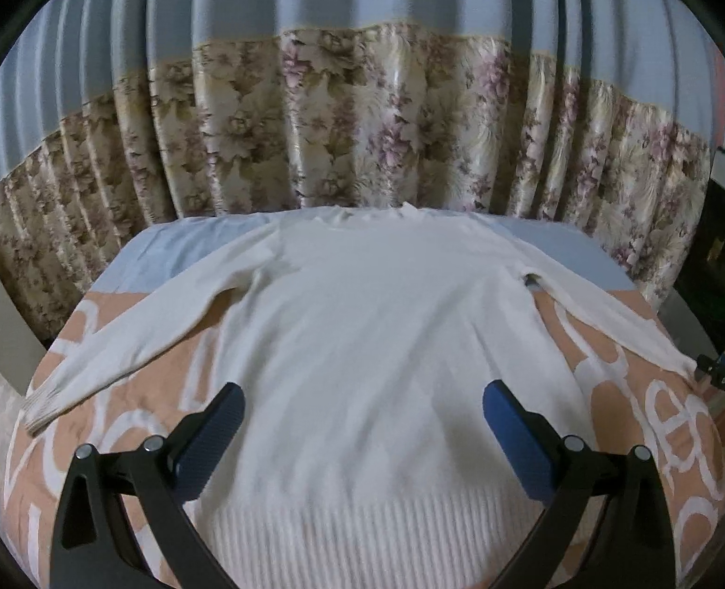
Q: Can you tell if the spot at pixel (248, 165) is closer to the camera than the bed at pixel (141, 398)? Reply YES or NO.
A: NO
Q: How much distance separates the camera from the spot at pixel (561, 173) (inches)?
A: 22.4
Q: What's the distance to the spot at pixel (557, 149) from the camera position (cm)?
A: 53.8
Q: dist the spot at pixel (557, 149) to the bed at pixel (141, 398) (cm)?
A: 92.3
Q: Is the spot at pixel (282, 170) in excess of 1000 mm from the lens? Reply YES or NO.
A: NO
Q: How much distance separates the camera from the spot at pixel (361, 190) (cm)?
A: 75.1
